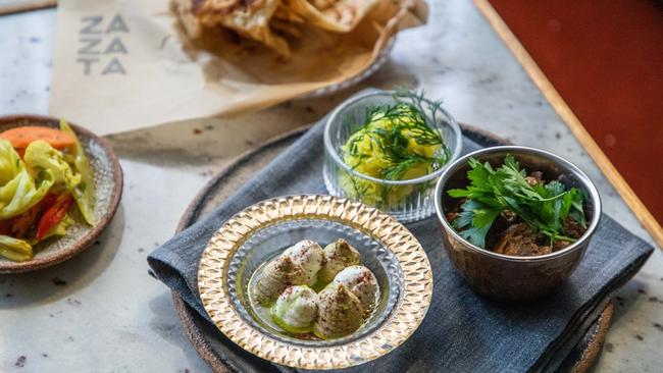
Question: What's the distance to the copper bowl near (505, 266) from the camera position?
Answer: Estimated at 29.0 inches.

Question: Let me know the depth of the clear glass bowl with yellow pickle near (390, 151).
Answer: 32.2 inches or so.

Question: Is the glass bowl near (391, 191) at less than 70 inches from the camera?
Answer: Yes

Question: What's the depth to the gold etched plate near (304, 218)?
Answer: Around 31.5 inches.

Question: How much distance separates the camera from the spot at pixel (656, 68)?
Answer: Looks like 31.1 inches.

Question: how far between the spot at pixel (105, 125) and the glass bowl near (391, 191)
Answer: About 11.0 inches apart.

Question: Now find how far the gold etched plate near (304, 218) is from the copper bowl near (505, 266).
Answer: Looks like 5.6 inches.

